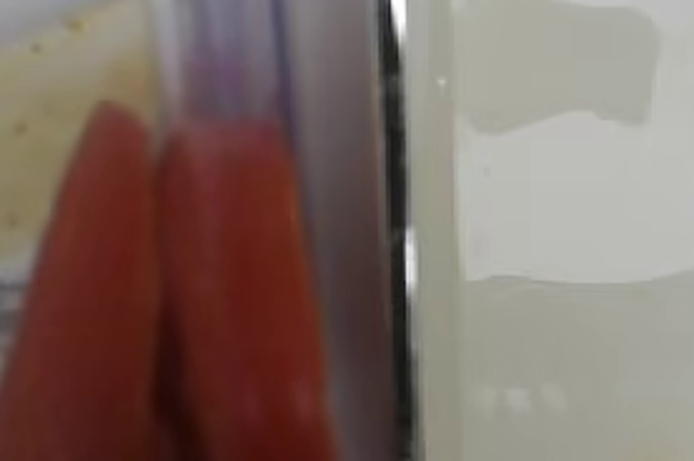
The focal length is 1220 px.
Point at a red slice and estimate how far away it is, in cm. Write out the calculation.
Position in the image: (71, 452)
Edge pixels: (1, 385), (152, 419)
Apparent size = sqrt((152 - 1)^2 + (419 - 385)^2) = 155 px
Actual size ≈ 1.3 cm
Distance = focal length * actual size / apparent size = 1220 * 1.3 / 155 = 10.2 cm
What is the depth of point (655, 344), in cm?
15.6
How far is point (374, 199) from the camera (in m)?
0.146
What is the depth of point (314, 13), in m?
0.137
